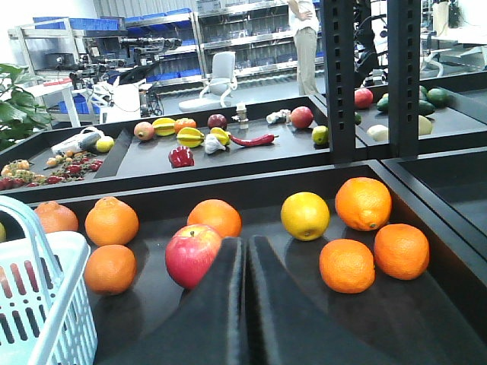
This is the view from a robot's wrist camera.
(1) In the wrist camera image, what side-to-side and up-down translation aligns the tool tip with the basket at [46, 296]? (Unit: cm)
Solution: To face the basket at [46, 296] head-on, the hand should translate 17.9 cm left and 16.1 cm down.
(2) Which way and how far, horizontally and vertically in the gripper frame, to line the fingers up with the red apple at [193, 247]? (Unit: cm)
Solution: Aligning the claw with the red apple at [193, 247] in the gripper's own frame takes 6.9 cm left and 22.8 cm down.
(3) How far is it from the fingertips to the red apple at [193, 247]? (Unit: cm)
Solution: Measured from the fingertips, the red apple at [193, 247] is 43.9 cm away.
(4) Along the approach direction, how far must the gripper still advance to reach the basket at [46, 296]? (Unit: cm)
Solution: The gripper's remaining advance to be level with the basket at [46, 296] is 18.3 cm.
